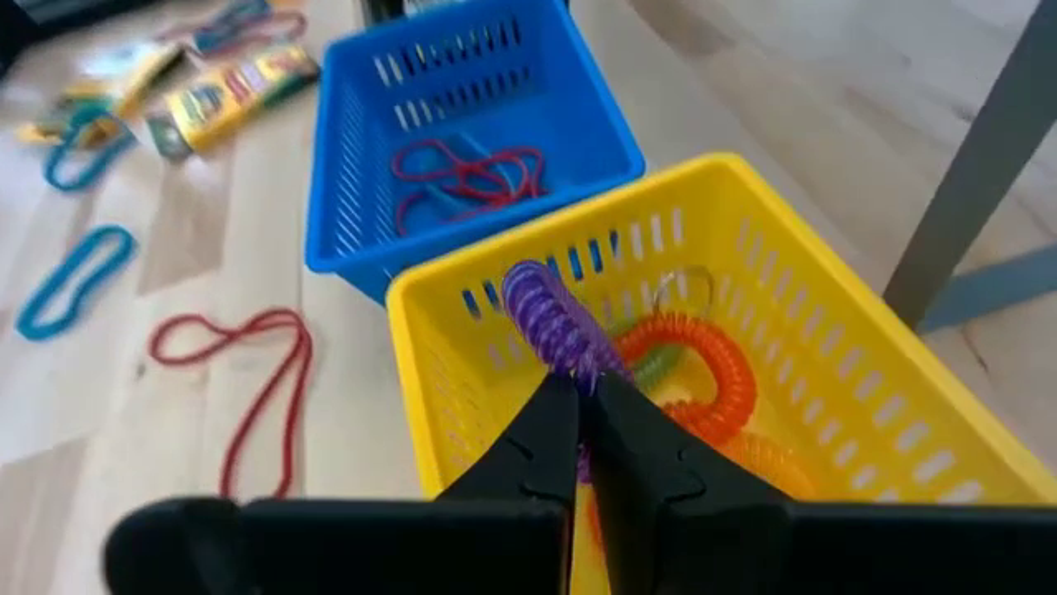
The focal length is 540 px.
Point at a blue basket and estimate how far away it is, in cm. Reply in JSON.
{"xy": [479, 68], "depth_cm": 27.5}
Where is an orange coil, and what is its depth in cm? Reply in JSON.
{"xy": [714, 420], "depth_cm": 14.8}
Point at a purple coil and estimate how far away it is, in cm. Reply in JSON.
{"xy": [564, 333], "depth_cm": 10.3}
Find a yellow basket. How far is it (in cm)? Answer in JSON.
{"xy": [897, 440], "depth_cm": 12.4}
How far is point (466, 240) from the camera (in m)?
0.170
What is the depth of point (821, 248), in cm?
13.5
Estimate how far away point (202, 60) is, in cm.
41.8
